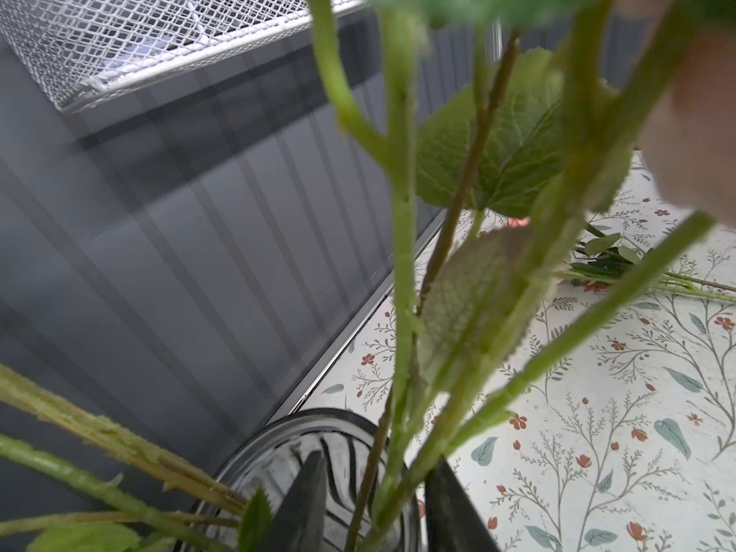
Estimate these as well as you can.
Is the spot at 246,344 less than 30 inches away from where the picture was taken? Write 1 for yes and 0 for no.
1
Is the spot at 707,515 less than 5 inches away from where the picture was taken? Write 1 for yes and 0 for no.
0
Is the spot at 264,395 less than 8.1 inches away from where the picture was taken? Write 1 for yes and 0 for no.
0
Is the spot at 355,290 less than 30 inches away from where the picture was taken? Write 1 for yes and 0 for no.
1
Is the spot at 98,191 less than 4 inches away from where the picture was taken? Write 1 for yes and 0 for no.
0
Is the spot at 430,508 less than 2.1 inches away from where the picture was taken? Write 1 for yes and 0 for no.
0
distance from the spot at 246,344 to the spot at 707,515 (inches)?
17.4
